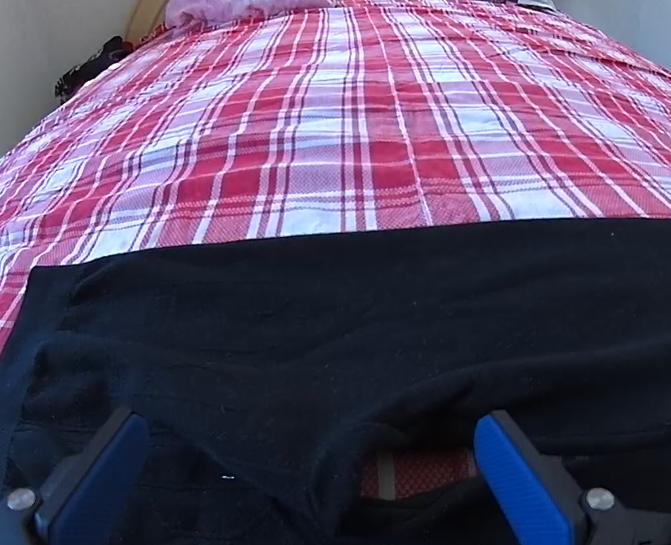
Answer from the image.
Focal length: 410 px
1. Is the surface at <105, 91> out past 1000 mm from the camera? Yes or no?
no
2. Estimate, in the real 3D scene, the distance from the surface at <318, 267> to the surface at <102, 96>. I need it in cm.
The distance is about 74.9 cm.
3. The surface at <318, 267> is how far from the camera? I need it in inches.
9.3 in.
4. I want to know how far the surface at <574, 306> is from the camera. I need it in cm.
It's 17.9 cm away.
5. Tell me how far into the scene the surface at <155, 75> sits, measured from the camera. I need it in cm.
Looks like 70.3 cm.
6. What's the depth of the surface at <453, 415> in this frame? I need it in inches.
I'd estimate 5.5 in.
